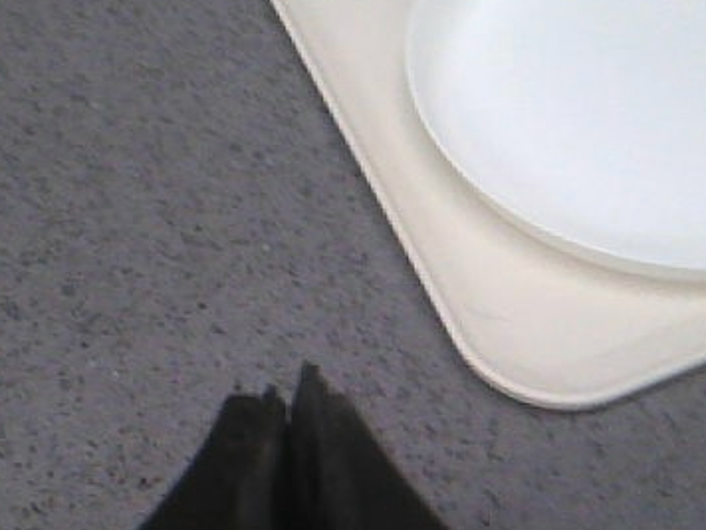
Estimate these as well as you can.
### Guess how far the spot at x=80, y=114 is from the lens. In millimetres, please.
It's roughly 377 millimetres from the lens.

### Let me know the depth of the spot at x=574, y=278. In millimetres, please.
314 millimetres, roughly.

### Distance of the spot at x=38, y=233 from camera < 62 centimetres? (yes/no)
yes

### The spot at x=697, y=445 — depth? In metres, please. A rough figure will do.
Roughly 0.28 metres from the viewpoint.

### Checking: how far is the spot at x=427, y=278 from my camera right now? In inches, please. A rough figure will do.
Somewhere near 12 inches.

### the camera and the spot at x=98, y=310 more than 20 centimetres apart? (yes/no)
yes

